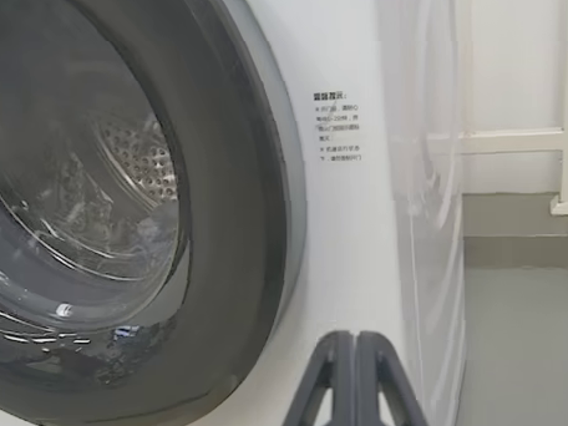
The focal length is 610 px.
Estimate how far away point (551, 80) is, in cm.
100.6
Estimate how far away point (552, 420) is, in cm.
73.9
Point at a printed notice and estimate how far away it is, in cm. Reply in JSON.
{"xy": [339, 127], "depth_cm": 37.2}
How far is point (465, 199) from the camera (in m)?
1.137
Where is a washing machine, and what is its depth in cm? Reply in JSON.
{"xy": [84, 15], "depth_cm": 36.8}
